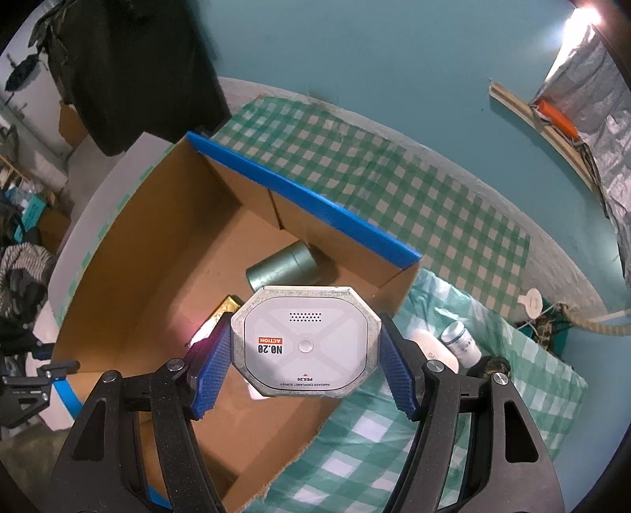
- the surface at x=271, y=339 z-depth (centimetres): 10.2
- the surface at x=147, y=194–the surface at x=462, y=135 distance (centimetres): 72.1
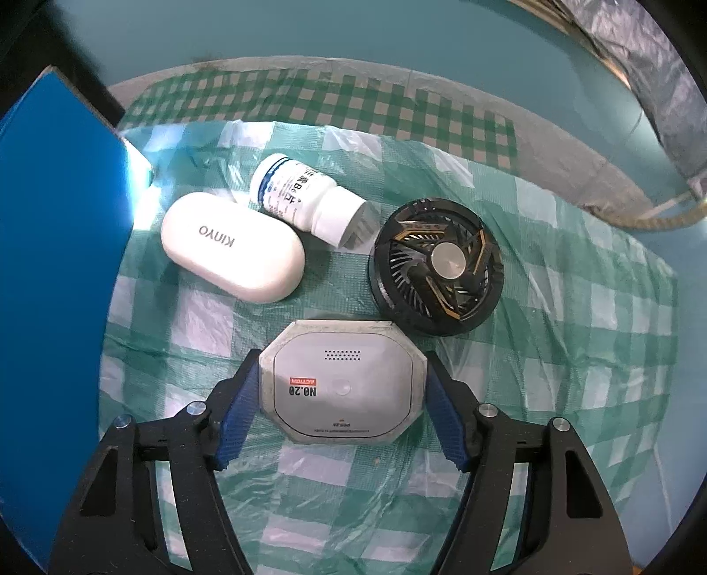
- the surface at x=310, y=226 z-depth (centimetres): 11.4
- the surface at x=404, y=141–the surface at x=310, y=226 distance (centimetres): 7.9
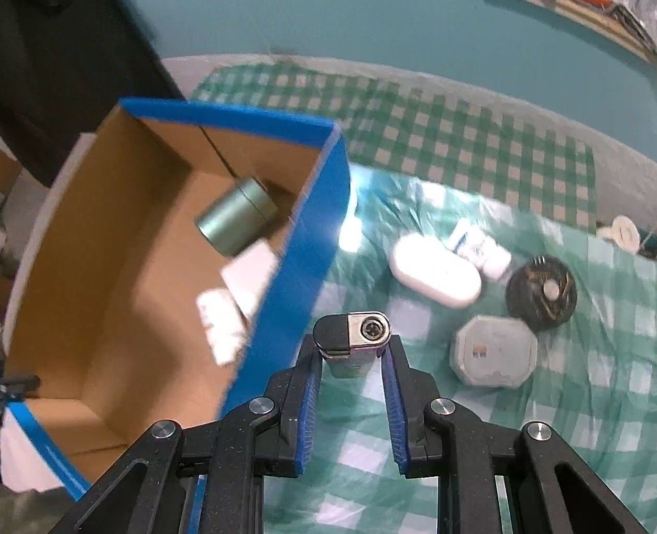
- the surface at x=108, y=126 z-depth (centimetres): 22.4
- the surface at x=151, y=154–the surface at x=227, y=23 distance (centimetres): 69.4
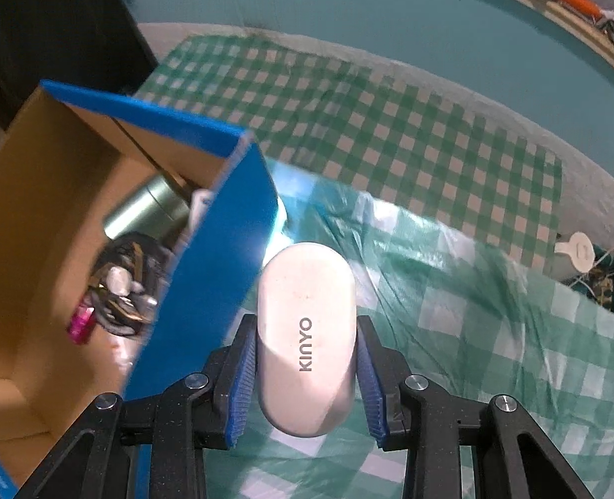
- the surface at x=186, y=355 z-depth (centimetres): 14.2
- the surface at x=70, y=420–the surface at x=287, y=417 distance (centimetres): 25.3
